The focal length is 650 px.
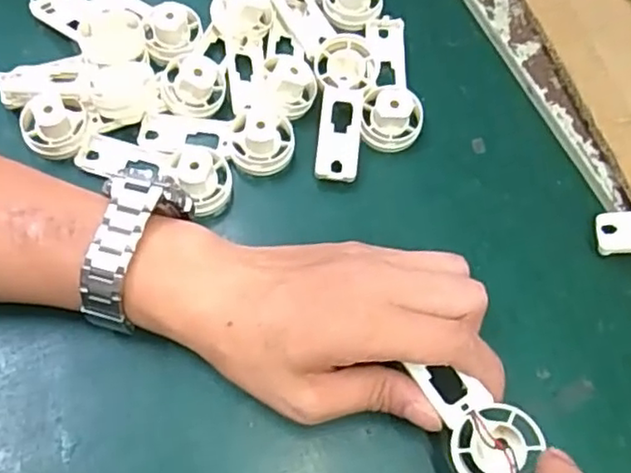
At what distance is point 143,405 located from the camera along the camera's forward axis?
333 millimetres

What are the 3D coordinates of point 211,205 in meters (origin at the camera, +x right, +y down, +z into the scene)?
(-0.060, -0.018, 0.370)

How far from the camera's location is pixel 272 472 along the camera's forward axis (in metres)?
0.323

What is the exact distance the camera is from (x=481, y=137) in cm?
41.4

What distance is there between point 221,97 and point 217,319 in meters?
0.159

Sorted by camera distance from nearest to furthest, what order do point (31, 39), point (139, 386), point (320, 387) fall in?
1. point (320, 387)
2. point (139, 386)
3. point (31, 39)

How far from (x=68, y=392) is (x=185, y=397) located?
6.1 cm

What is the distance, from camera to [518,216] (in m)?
0.391

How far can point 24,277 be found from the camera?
31.0 centimetres

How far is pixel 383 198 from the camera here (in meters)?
0.389

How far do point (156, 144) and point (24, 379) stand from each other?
15.6cm

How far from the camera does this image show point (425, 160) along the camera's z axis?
1.326 feet

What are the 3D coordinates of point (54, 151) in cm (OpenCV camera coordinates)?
(-15.5, -5.1, 37.7)

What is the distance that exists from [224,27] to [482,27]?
18.1cm

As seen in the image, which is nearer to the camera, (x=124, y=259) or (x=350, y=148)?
(x=124, y=259)

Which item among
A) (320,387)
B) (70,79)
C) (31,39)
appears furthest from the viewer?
(31,39)

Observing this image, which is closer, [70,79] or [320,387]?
[320,387]

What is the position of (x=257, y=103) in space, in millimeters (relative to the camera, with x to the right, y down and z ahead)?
(-36, -82, 398)

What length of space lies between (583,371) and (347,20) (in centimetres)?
25.9

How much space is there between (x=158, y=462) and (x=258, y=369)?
0.255 feet

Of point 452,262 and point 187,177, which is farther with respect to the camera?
point 187,177

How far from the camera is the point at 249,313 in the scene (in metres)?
0.298

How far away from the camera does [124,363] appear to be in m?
0.339
